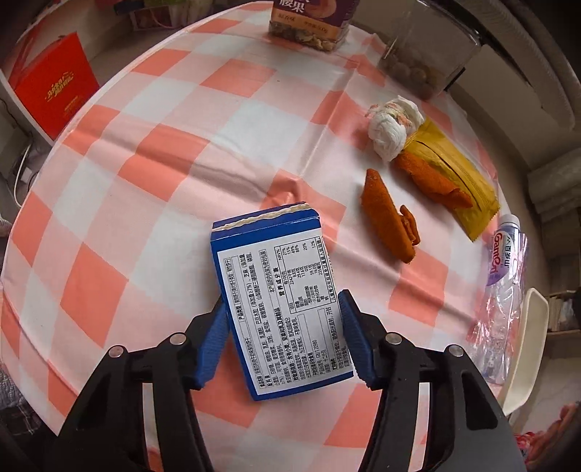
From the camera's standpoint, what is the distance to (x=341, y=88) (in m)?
0.184

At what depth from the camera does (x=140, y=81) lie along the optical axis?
0.509 ft

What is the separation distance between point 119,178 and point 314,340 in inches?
6.79

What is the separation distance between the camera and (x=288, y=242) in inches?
4.29

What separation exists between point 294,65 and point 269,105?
0.080m

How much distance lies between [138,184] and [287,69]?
0.182 metres

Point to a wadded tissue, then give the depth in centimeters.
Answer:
(394, 125), 14.7 centimeters

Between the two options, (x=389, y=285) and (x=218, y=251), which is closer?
(x=218, y=251)

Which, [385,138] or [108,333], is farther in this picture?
[385,138]

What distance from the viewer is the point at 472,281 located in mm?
163

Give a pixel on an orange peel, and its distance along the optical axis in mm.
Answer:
(390, 225), 142 mm

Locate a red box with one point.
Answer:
[55, 94]

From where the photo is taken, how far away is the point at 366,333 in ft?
0.267

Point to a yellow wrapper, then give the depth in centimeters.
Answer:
(458, 174), 16.2 centimeters

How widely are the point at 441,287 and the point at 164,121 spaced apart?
27.3 centimetres

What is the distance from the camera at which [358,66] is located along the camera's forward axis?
0.664ft

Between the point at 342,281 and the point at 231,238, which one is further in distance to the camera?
the point at 342,281

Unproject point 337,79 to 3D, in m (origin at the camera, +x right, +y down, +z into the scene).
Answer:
(0.055, -0.172, 0.189)

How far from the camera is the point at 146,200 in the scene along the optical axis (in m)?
0.131

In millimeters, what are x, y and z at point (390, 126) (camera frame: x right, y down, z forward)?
(82, -90, 147)

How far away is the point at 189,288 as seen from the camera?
4.89 inches

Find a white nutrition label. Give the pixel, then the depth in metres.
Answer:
[280, 305], 0.105 metres

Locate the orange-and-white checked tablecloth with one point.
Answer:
(145, 153)
